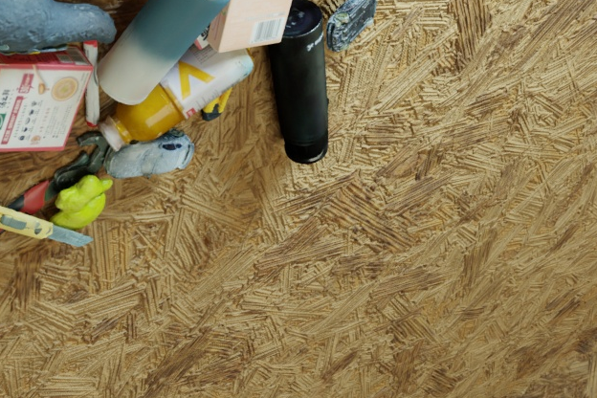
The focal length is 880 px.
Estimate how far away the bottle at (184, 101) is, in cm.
99.7
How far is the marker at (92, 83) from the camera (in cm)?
95.7
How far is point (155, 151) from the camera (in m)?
1.04
